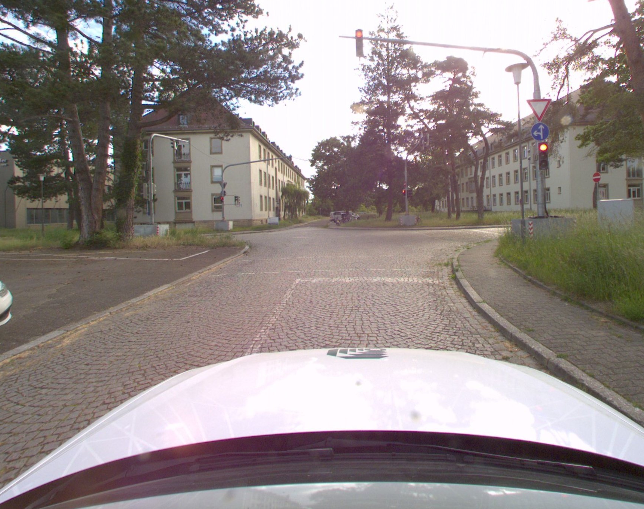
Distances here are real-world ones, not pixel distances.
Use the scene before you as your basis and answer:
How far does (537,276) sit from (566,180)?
46.8 metres

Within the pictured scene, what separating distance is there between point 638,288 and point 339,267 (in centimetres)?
672

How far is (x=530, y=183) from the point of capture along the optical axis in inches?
2056

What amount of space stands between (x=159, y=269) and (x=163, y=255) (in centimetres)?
367

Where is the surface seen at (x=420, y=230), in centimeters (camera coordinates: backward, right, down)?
(-2603, 729, -171)

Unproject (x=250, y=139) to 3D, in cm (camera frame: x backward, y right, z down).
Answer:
(-4423, -874, -1399)

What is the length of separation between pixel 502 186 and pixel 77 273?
65.6 m

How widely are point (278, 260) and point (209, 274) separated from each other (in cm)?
250

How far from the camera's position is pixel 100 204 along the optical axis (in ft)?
57.7

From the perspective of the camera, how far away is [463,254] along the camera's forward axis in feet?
38.2

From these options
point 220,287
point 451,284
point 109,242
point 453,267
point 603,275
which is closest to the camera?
point 603,275

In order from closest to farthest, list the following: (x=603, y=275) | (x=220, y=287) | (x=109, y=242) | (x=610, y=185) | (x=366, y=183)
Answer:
(x=603, y=275)
(x=220, y=287)
(x=109, y=242)
(x=366, y=183)
(x=610, y=185)

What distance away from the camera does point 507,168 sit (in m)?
59.1

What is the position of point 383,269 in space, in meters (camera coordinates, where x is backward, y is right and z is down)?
(-9.44, 1.63, 0.37)

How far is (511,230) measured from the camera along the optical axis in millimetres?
11467

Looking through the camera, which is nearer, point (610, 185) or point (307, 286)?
point (307, 286)

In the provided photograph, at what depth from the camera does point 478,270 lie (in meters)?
8.34

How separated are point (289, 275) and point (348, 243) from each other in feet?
29.0

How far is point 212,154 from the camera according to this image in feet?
146

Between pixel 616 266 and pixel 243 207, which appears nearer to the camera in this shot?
pixel 616 266

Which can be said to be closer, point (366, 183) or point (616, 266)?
point (616, 266)

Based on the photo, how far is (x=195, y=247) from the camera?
16877 mm

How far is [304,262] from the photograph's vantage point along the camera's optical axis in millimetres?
11467
